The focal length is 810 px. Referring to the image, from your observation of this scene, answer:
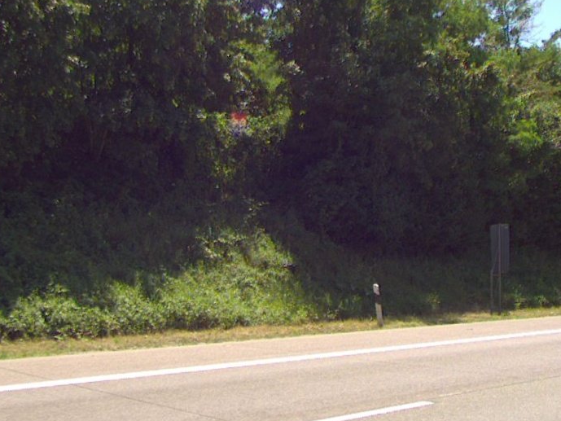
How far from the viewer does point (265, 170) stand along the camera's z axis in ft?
95.5

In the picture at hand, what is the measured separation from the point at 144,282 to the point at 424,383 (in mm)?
10082

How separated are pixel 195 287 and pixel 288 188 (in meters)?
10.5

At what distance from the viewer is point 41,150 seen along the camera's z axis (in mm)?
23217

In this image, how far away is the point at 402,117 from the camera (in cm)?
2776

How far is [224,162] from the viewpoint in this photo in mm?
27599

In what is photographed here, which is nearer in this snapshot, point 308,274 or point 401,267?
point 308,274

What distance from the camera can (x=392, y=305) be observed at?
911 inches

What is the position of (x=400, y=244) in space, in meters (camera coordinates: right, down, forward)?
(4.22, 1.21, 29.23)

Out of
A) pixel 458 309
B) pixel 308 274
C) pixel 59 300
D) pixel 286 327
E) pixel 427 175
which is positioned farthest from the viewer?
pixel 427 175

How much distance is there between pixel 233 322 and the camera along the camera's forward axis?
1877 centimetres

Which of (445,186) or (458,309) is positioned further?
(445,186)

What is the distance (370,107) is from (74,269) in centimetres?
1224

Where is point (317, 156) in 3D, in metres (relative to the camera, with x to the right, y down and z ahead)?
(1.31, -1.86, 29.61)

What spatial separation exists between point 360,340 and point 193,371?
5.30 meters

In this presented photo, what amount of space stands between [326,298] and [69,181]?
756 centimetres

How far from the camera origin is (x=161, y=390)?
9.23 meters

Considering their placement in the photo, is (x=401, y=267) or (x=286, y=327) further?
(x=401, y=267)

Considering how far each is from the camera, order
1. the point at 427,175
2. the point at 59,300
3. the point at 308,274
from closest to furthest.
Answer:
the point at 59,300 < the point at 308,274 < the point at 427,175

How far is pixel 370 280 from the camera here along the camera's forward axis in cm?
2404

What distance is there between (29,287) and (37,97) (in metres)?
4.94

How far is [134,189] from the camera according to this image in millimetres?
23548

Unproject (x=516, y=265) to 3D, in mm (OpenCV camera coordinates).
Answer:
(9037, 2073, 31914)
